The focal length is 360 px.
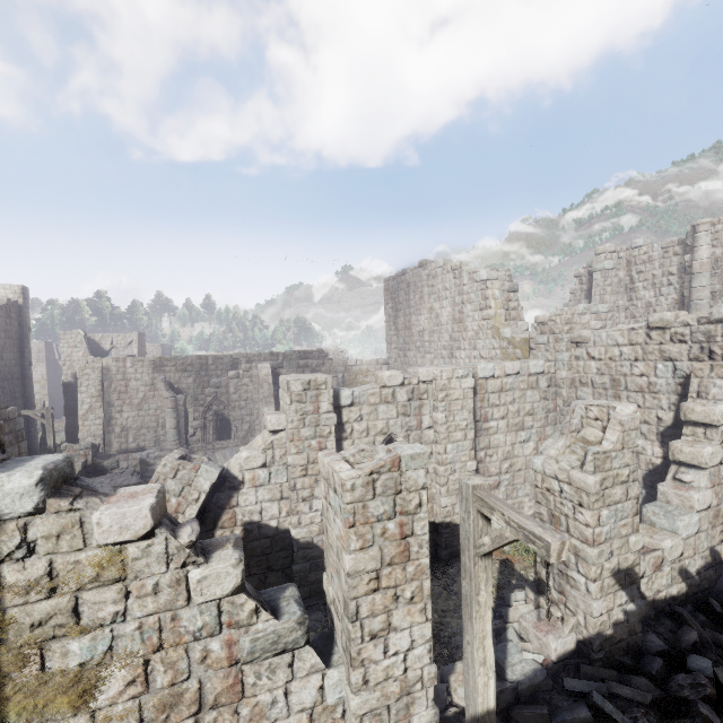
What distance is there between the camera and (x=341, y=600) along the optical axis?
5.25m

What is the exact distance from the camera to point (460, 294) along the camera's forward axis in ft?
62.8

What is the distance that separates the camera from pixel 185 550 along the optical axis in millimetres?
4480

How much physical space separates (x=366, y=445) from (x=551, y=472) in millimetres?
4008

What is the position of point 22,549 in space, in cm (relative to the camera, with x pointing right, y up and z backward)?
(-366, -203, -390)

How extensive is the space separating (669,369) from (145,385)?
27.2 meters

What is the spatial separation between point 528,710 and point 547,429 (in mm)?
8749

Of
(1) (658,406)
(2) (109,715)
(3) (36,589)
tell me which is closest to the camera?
(3) (36,589)

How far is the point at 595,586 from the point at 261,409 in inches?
695

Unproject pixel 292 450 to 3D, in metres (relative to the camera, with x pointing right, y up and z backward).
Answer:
(-1.85, -2.36, -9.60)

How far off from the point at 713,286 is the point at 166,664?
23.0 m

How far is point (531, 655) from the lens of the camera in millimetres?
6906

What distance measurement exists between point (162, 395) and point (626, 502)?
22024mm

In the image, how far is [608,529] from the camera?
670 centimetres

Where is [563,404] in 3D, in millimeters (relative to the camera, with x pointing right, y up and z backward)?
(7343, -1584, -13164)

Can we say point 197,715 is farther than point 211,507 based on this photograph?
No

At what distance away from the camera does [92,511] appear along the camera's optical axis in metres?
4.12

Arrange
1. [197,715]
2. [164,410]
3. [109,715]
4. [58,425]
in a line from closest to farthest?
[109,715], [197,715], [164,410], [58,425]

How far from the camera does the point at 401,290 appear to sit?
25.3m

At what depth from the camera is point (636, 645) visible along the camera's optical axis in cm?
702

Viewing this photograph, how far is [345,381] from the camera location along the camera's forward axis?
2539 centimetres

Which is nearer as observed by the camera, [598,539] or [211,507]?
[598,539]
